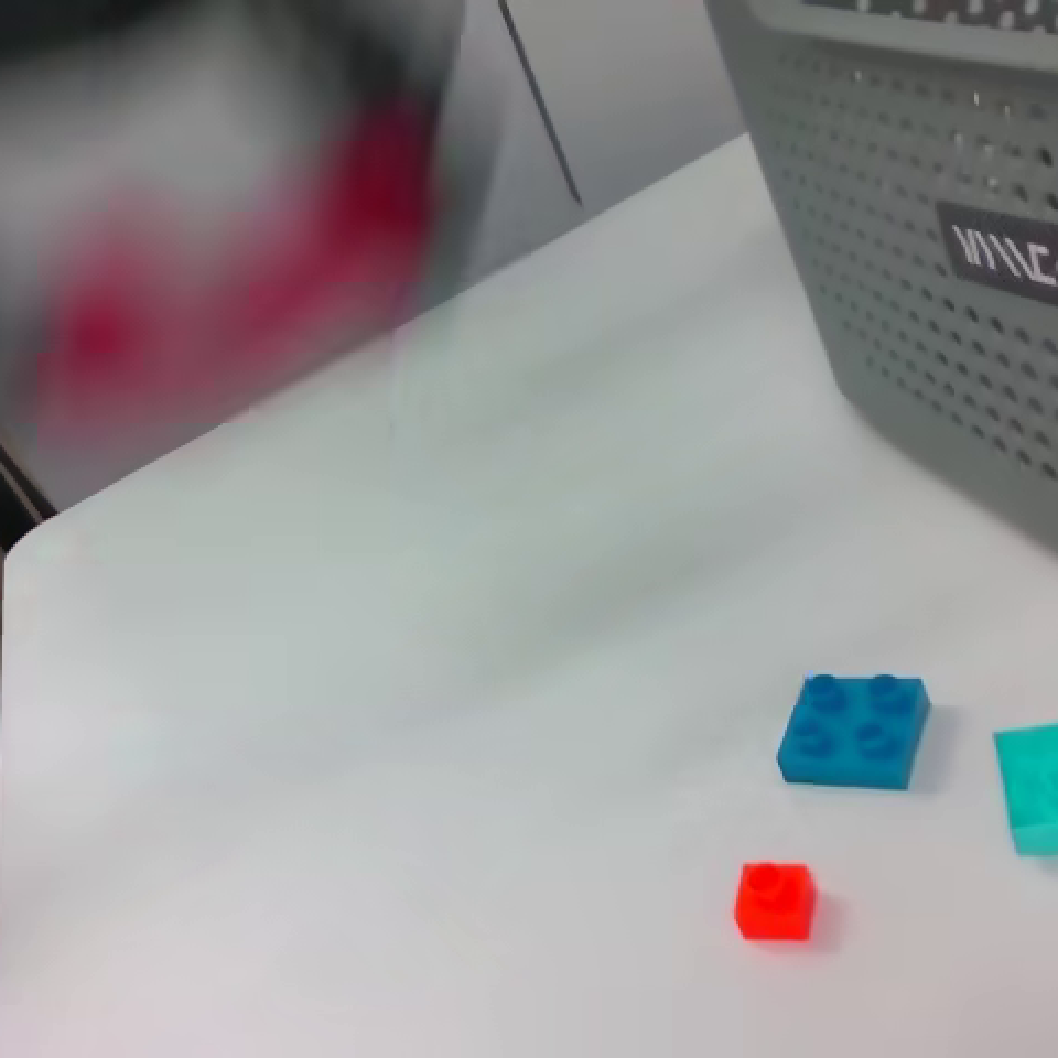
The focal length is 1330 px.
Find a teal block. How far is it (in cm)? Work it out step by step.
Pixel: (1052, 787)
Edges: (1044, 727), (1055, 856)
Size in the image = sqrt((1055 - 1044)^2 + (856 - 727)^2) = 129 px
Physical size ≈ 3.2 cm
Distance from the camera = focal length * physical size / size in the image = 1330 * 3.2 / 129 = 33.0 cm
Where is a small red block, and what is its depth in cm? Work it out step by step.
Pixel: (774, 900)
Edges: (735, 902), (816, 902)
Size in the image = 816 - 735 = 81 px
Physical size ≈ 1.9 cm
Distance from the camera = focal length * physical size / size in the image = 1330 * 1.9 / 81 = 31.2 cm
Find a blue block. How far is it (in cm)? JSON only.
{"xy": [854, 732], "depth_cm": 34.6}
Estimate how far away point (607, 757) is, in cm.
39.4
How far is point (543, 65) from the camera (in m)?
0.798
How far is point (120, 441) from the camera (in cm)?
87.6
